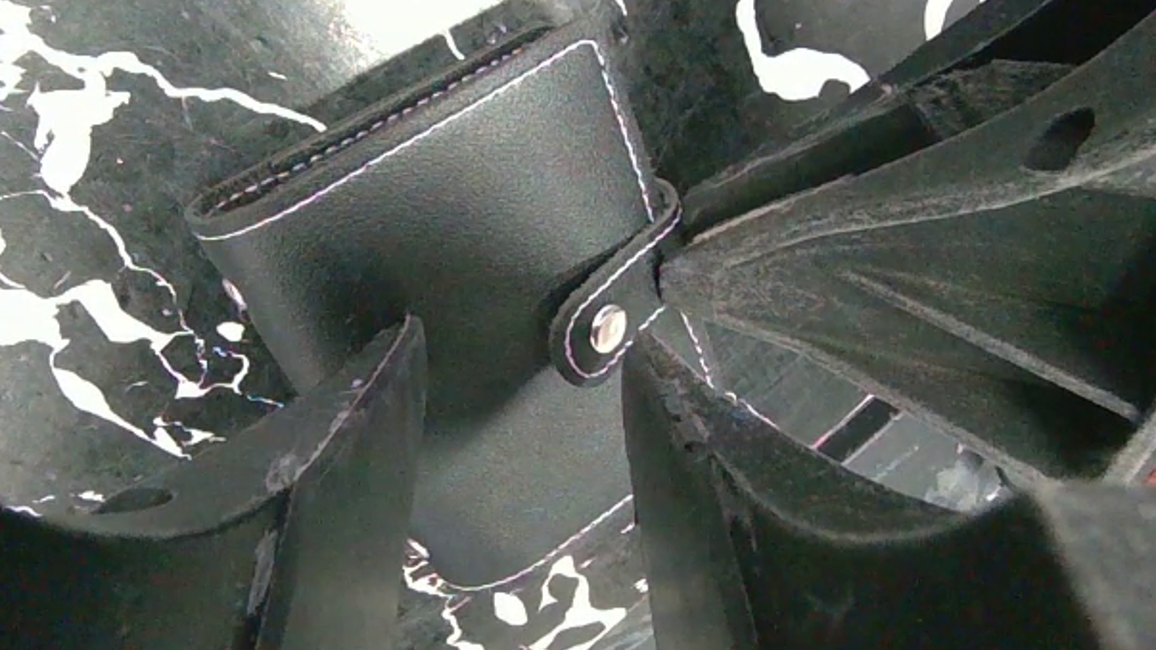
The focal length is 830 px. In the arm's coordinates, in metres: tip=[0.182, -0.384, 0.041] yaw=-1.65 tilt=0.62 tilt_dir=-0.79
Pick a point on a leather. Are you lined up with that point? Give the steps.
Leather: pixel (447, 211)
Spot straight below the gripper: (502, 320)
Offset right in the picture ≈ -0.010 m
Offset up in the picture ≈ 0.022 m
Picture right, in the arm's axes = (cos(yaw), sin(yaw)) = (cos(-1.65), sin(-1.65)) = (-0.079, -0.997)
Picture up, in the arm's axes = (-sin(yaw), cos(yaw)) = (0.997, -0.079)
Move = offset right × picture right + offset up × picture up = -0.010 × (-0.079, -0.997) + 0.022 × (0.997, -0.079) = (0.023, 0.008) m
Target = tip + move = (0.182, -0.384) + (0.023, 0.008) = (0.205, -0.376) m
Length of the move = √(0.023² + 0.008²) = 0.024 m
Lined up (within 0.02 m)? 0.024 ≥ 0.02, so no
